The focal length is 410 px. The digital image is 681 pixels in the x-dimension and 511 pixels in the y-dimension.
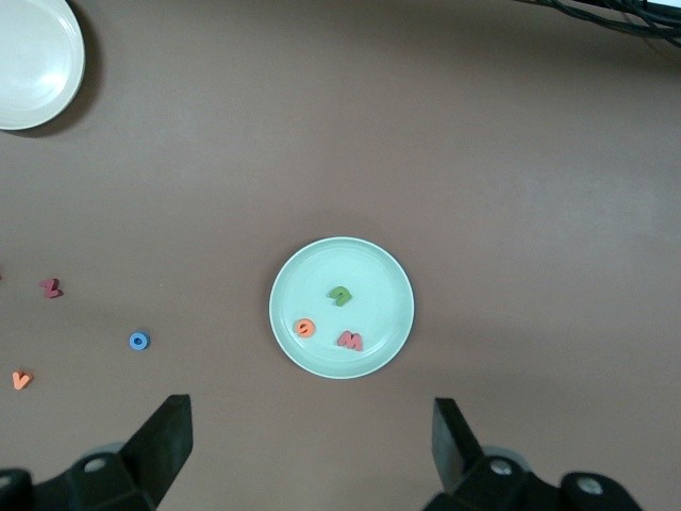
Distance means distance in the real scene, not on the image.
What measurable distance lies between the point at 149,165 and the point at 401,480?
587mm

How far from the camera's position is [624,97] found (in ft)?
1.85

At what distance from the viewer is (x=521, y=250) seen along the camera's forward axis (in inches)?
22.99

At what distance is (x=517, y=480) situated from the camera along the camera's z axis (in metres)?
0.10

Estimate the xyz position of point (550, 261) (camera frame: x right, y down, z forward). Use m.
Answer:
(0.297, 0.006, 0.587)

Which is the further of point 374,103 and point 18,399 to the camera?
point 18,399

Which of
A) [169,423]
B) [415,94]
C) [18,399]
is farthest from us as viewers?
[18,399]

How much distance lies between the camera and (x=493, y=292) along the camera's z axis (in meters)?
0.59

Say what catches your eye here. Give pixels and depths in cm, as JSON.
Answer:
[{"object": "green plate", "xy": [367, 281], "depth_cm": 57.7}]

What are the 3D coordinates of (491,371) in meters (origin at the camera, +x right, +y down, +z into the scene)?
(0.217, 0.167, 0.603)

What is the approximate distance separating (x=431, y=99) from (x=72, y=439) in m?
0.71

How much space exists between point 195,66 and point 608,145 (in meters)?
0.58

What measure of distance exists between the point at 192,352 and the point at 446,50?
550 millimetres

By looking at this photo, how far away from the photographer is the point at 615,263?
58.9cm

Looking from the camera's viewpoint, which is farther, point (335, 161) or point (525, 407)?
point (525, 407)

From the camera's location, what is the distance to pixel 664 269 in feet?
1.94

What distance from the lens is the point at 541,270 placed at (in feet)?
1.93

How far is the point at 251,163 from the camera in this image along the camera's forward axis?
564mm
